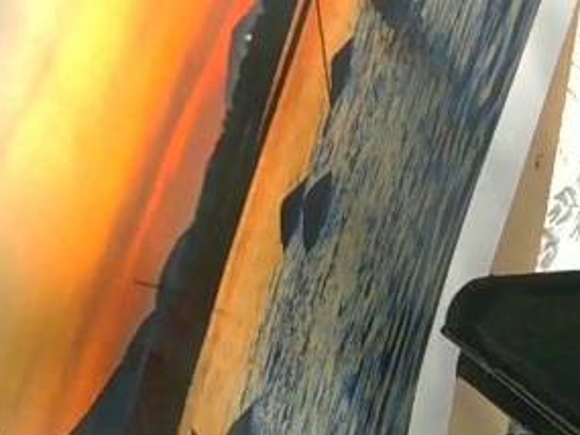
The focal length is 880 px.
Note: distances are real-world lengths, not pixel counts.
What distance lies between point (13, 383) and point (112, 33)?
6.5 centimetres

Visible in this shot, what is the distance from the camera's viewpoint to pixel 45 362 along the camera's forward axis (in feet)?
0.512

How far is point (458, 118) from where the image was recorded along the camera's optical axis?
26.6 centimetres

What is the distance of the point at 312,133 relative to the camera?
0.694 ft

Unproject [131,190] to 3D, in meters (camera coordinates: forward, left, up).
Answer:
(0.169, 0.031, 0.005)

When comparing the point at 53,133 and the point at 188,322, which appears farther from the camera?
the point at 188,322

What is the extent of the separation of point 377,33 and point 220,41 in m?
0.057

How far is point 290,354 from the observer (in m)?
0.213

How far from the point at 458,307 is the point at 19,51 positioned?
0.110 metres

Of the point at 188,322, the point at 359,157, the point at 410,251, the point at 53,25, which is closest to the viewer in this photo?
the point at 53,25

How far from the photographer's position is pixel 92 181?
0.162 meters

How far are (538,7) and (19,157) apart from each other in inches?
8.09

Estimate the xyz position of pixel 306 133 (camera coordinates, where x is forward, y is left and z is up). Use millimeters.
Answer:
(210, -4, 19)

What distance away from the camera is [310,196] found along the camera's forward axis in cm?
21.3

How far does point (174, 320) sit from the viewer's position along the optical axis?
181 millimetres

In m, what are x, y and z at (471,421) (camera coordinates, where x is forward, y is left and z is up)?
(0.300, -0.063, -0.071)

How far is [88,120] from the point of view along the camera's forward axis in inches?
6.28

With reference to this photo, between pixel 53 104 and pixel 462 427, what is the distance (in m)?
0.195

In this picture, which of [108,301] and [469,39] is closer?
[108,301]

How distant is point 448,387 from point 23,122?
7.07 inches

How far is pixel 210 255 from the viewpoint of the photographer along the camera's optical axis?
0.617ft

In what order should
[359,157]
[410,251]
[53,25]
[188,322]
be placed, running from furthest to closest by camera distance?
1. [410,251]
2. [359,157]
3. [188,322]
4. [53,25]
